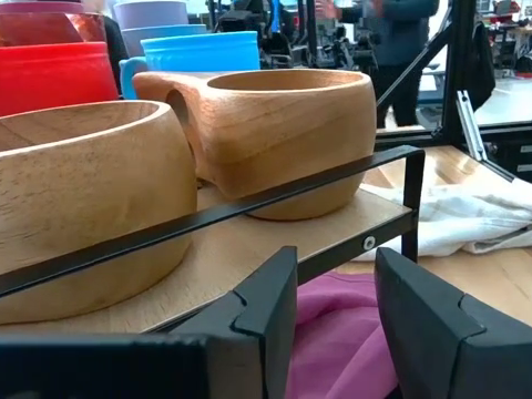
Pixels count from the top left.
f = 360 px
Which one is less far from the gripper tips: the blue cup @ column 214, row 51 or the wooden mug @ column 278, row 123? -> The wooden mug.
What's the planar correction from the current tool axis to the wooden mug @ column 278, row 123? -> 23 mm left, 36 mm up.
